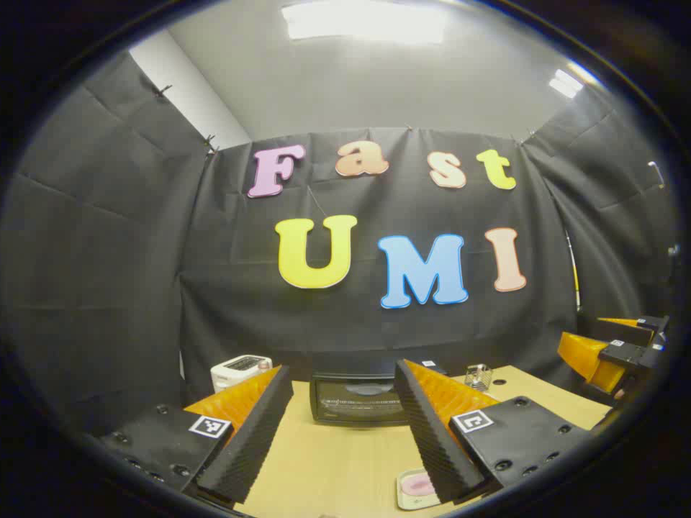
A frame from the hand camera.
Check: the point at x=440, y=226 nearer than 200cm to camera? Yes.
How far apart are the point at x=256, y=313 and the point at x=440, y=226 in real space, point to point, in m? 0.915m.
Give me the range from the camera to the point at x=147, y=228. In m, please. 0.767m.
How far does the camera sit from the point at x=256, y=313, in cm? 91.3cm.
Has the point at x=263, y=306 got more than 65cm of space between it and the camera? Yes.
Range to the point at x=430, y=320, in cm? 85.7cm.
